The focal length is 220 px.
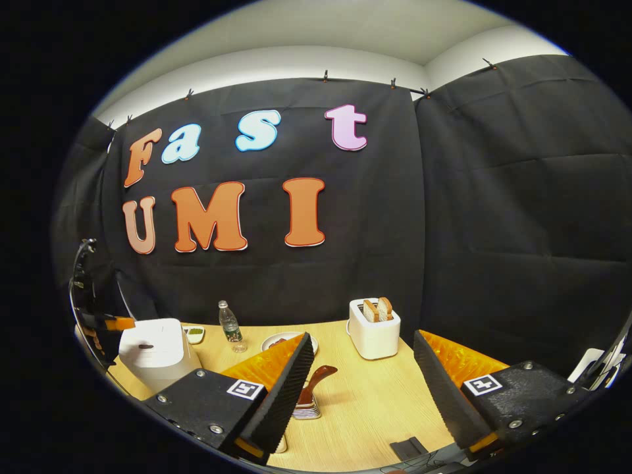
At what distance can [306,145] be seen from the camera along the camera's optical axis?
0.802 metres

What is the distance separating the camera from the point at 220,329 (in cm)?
74.9

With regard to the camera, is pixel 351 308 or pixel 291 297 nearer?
pixel 351 308

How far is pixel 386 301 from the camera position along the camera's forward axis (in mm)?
536

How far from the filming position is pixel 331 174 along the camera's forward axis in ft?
2.657

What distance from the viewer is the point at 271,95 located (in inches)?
29.95

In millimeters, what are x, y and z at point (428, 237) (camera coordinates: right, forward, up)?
(495, 832, -3)

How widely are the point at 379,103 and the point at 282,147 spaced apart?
0.576 m

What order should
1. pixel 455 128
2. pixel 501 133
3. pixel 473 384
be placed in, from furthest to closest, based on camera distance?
pixel 455 128 → pixel 501 133 → pixel 473 384

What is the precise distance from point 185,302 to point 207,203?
0.520 meters

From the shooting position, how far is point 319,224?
0.823 meters

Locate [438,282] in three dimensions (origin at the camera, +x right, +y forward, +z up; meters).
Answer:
(0.513, 0.762, -0.220)

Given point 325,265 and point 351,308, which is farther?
point 325,265

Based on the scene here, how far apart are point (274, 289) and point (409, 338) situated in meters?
0.680

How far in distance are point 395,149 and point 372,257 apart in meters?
0.569

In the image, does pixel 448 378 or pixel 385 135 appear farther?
pixel 385 135

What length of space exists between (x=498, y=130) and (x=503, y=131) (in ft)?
0.091

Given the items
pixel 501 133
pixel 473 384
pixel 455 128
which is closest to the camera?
pixel 473 384

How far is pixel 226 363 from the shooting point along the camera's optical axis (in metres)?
0.513

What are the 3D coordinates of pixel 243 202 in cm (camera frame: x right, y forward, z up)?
(-29.2, 79.0, 15.2)

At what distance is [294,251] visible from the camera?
0.827 metres

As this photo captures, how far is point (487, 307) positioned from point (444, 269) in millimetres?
269

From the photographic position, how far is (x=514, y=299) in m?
0.423
